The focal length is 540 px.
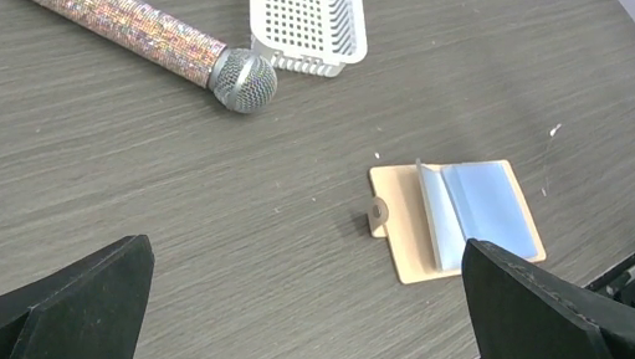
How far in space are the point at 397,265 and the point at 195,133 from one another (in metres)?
0.193

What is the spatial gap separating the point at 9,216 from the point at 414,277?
0.300 m

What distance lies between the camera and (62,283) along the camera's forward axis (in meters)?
0.105

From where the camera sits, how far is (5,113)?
37.9 centimetres

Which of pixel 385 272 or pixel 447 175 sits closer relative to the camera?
pixel 385 272

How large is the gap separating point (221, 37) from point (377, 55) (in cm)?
15.7

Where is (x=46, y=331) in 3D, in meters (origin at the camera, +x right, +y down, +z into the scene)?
(-0.047, 0.026, 0.092)

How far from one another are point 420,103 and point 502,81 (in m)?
0.122

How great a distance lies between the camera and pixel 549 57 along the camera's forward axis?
0.640 m

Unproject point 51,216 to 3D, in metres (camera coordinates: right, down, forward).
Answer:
(-0.179, 0.025, 0.360)

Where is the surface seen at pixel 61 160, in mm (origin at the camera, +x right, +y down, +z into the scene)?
(-181, -13, 378)

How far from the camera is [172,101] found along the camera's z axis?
431 mm

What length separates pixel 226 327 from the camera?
1.212 ft

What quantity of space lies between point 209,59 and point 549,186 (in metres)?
0.359

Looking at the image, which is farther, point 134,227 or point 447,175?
point 447,175

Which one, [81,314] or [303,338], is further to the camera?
[303,338]

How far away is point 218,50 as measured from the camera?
0.417 metres

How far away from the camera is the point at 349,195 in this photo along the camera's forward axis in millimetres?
452

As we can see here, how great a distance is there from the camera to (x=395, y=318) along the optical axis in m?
0.418

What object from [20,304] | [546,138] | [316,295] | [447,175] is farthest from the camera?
[546,138]

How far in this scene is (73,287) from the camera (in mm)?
103

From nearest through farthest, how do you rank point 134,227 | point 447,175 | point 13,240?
point 13,240 < point 134,227 < point 447,175

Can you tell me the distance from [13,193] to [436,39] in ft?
1.418
